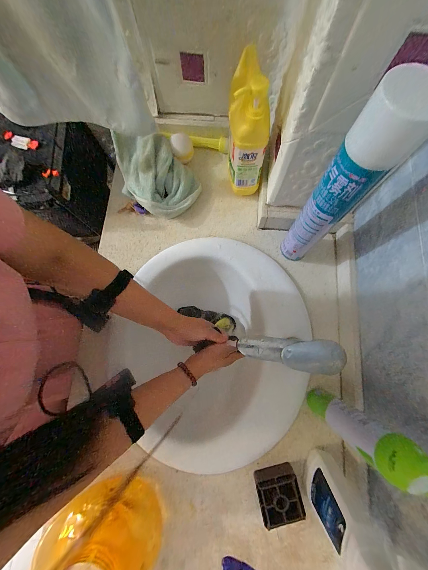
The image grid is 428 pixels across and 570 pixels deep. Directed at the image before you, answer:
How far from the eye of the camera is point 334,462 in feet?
1.273

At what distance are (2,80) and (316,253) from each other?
0.661 metres

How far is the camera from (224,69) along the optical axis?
443 millimetres

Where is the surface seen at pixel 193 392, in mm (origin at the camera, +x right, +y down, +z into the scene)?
(-44, 258, 495)

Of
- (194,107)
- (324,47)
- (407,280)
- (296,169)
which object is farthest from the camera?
(194,107)

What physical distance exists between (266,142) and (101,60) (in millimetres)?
272

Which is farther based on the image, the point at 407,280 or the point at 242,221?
the point at 242,221

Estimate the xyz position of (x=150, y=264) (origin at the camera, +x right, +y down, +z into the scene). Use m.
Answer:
(-0.146, -0.047, 0.510)

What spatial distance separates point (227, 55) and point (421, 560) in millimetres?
860

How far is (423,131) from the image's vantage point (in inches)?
7.11

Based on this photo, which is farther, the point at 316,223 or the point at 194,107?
the point at 194,107

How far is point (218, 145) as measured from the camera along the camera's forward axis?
564 mm

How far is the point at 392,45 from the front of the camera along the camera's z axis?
0.207m

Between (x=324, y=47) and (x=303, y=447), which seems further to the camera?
(x=303, y=447)

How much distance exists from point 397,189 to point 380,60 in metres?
0.199

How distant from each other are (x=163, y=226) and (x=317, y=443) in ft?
1.962

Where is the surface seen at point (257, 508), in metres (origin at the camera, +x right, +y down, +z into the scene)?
(0.088, 0.439, 0.392)

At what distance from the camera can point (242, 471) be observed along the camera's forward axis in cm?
40.5

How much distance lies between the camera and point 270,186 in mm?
433

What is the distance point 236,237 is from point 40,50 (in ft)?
1.398

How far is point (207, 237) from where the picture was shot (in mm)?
517

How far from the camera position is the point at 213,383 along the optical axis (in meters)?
0.502

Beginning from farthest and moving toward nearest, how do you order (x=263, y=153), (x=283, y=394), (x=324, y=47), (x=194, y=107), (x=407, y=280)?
(x=194, y=107) > (x=283, y=394) > (x=263, y=153) > (x=407, y=280) > (x=324, y=47)
